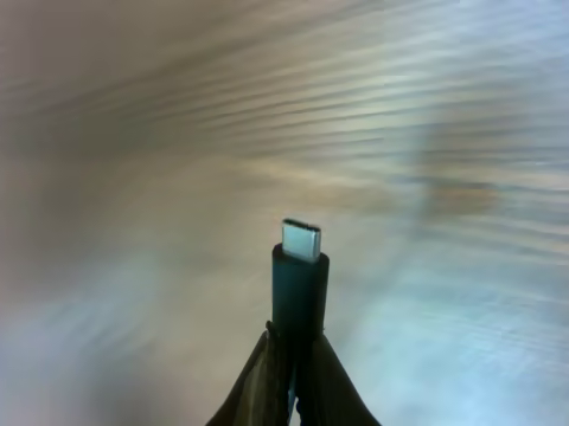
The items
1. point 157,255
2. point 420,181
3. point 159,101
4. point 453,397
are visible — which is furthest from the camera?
point 157,255

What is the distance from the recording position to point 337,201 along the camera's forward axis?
0.236 m

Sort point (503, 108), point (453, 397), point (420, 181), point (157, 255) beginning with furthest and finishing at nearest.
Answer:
point (157, 255) > point (453, 397) > point (420, 181) > point (503, 108)

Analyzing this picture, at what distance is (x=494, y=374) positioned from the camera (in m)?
0.219

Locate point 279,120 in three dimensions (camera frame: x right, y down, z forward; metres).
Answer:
(-0.003, -0.058, 0.239)

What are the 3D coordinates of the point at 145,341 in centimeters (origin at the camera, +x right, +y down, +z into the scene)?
(-12.6, 11.7, 35.7)

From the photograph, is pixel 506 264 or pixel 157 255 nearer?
pixel 506 264

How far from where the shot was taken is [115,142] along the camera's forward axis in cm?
30.7

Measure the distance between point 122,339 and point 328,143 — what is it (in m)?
0.280

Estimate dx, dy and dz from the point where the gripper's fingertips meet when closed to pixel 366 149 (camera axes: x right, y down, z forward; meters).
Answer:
(0.043, -0.071, 0.124)

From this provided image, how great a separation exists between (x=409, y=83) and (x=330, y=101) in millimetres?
45

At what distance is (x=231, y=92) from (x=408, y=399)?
23.2 centimetres

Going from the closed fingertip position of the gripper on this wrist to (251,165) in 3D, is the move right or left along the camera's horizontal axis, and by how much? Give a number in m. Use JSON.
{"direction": "left", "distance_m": 0.026}

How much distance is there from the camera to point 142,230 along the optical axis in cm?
31.9

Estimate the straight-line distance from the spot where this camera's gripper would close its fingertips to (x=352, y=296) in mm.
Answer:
159

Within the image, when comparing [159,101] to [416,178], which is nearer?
[416,178]

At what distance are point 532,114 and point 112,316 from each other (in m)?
0.370

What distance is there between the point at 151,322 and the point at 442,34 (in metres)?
0.314

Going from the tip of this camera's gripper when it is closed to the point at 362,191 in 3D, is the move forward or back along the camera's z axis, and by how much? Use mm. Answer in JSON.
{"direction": "forward", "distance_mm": 132}

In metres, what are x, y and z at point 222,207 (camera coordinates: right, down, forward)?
(-0.044, -0.004, 0.276)

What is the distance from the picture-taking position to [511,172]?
188 mm

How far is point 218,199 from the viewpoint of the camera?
276 mm

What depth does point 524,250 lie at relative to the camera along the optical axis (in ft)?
0.638

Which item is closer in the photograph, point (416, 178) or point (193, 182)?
point (416, 178)

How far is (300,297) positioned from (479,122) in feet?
0.510

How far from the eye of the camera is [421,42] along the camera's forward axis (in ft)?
0.628

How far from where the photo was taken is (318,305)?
86 mm
